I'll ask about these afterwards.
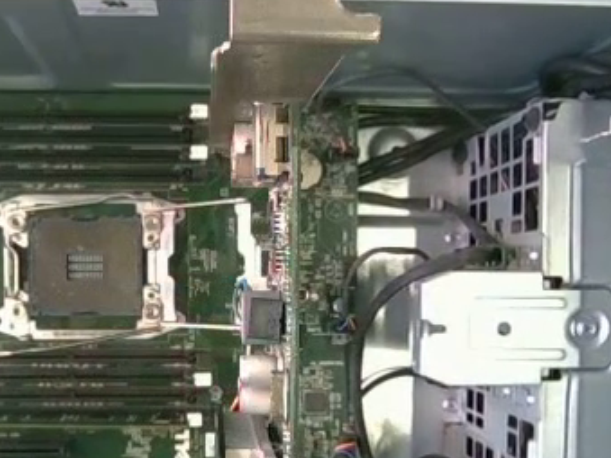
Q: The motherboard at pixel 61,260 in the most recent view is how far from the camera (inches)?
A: About 14.1 inches
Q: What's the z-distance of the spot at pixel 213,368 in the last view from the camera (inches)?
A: About 14.3 inches
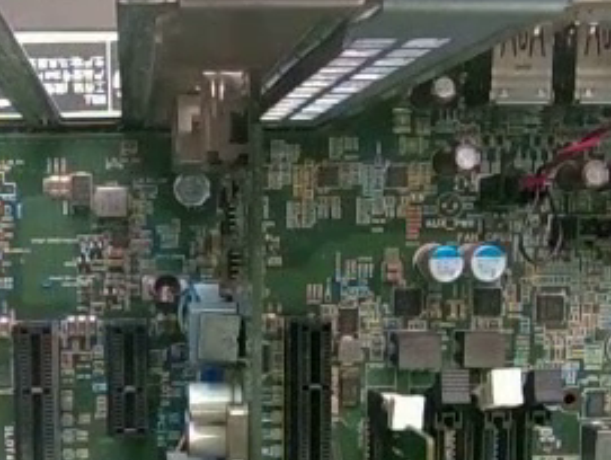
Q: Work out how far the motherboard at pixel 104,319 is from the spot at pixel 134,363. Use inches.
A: About 0.5 inches
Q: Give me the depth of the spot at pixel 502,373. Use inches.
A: About 7.8 inches
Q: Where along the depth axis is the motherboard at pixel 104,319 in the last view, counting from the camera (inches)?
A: About 7.7 inches
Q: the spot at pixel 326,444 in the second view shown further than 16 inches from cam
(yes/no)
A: No
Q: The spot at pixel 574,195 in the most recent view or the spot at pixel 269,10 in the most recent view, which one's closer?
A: The spot at pixel 269,10 in the most recent view
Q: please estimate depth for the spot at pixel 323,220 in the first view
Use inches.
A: About 15.1 inches
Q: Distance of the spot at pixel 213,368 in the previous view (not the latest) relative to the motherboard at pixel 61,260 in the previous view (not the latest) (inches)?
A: About 3.8 inches
